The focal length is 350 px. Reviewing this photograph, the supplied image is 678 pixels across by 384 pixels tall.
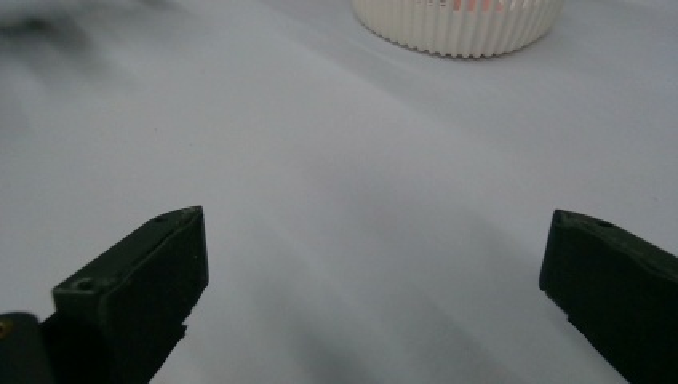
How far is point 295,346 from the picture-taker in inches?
4.83

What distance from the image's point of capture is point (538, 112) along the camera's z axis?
0.187 meters

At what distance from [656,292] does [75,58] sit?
35.3 cm

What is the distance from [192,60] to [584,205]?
25.7cm

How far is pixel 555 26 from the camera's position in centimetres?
24.0

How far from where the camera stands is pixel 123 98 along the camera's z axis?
229 millimetres

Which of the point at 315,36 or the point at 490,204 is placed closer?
the point at 490,204

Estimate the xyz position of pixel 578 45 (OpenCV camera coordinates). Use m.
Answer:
(0.155, -0.095, 0.223)

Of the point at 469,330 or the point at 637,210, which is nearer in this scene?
the point at 469,330

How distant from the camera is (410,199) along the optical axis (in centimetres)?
15.8

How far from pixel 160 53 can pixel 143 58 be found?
13 millimetres

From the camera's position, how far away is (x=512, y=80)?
205 mm

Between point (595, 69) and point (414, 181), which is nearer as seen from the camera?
point (414, 181)

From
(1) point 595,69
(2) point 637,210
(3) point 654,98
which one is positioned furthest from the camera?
(1) point 595,69

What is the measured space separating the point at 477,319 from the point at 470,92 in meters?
0.133

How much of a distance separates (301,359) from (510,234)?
9.6 cm

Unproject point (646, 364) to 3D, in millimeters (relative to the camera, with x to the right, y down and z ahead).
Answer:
(56, 31, 63)

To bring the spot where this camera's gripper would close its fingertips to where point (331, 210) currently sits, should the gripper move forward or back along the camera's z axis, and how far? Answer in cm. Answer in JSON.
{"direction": "forward", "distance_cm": 4.6}

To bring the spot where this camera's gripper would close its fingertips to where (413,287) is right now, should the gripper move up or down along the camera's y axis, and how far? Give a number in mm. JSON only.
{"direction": "down", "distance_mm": 30}

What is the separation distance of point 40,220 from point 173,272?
0.487 ft

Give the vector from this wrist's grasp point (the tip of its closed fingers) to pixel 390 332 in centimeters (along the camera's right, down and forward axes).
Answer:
(1.0, 4.3, 1.0)

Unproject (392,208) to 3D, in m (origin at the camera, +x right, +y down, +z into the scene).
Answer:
(0.024, 0.008, 0.155)

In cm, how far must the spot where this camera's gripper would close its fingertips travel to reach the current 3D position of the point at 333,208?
4.7

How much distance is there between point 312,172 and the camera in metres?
0.174

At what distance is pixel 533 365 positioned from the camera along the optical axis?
11.2 cm

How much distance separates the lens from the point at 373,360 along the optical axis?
11.7 cm

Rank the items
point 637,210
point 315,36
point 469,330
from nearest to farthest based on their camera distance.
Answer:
point 469,330 → point 637,210 → point 315,36
